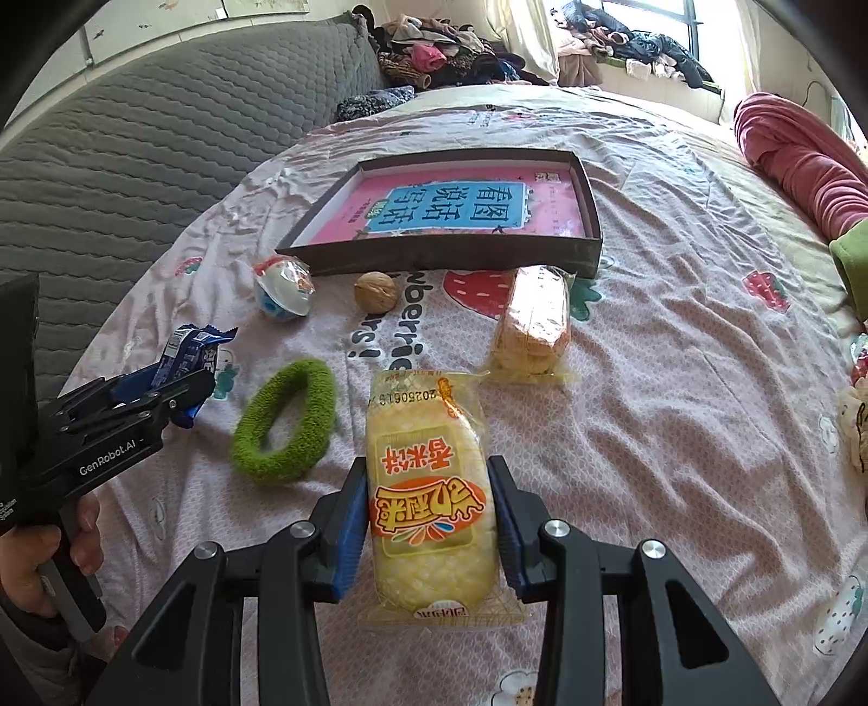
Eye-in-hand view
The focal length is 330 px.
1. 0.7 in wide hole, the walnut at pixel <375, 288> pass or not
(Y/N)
N
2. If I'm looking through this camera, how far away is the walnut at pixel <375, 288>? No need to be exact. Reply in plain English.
Roughly 9 in from the viewpoint.
